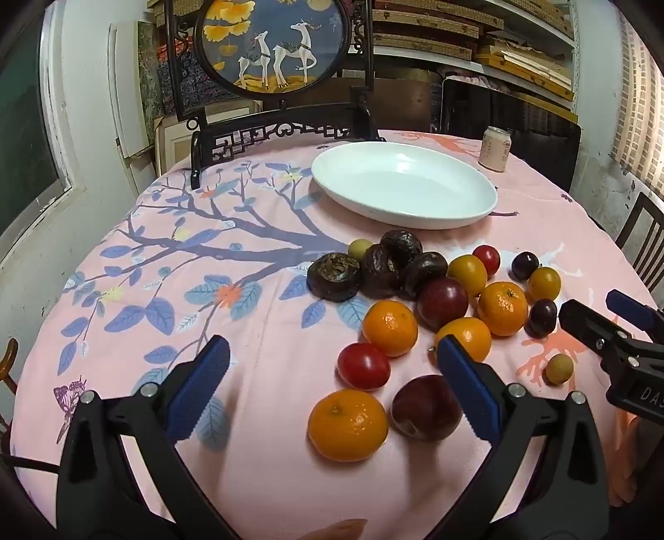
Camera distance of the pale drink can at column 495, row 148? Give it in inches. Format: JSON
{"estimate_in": 16.1}
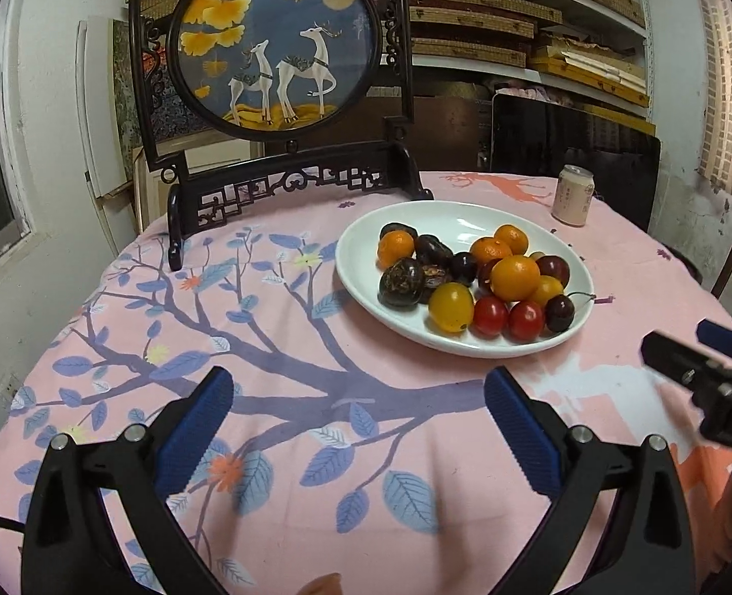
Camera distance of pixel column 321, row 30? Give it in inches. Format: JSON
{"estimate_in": 12.2}
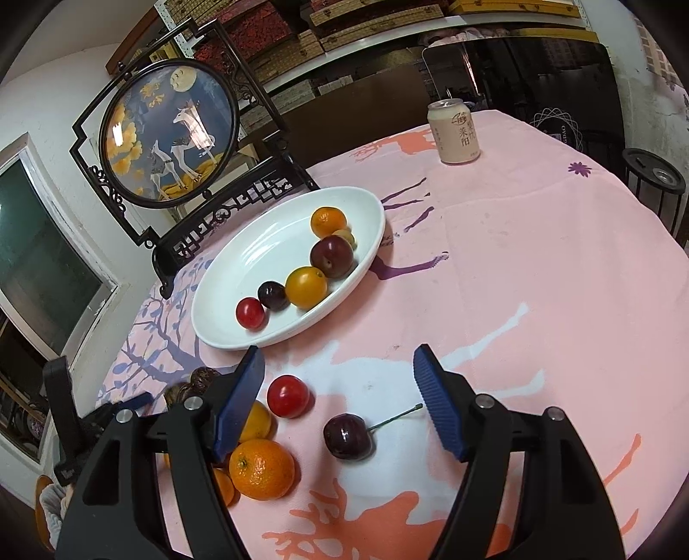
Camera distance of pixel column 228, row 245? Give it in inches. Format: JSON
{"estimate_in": 14.7}
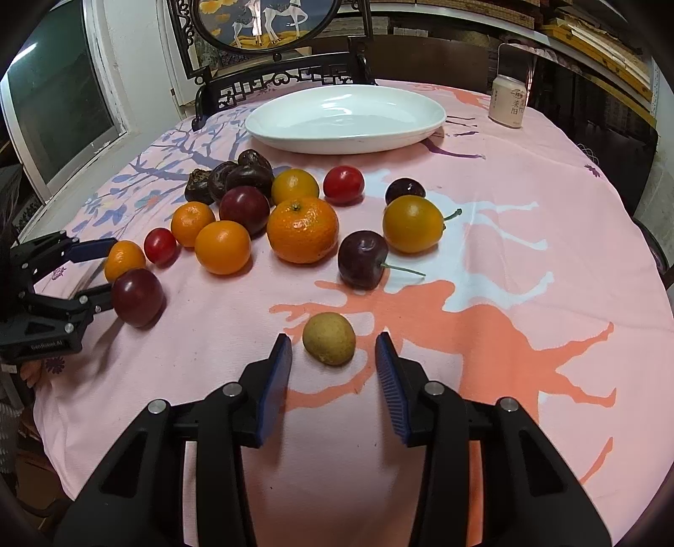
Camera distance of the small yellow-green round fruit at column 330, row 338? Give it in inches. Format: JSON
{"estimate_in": 4.4}
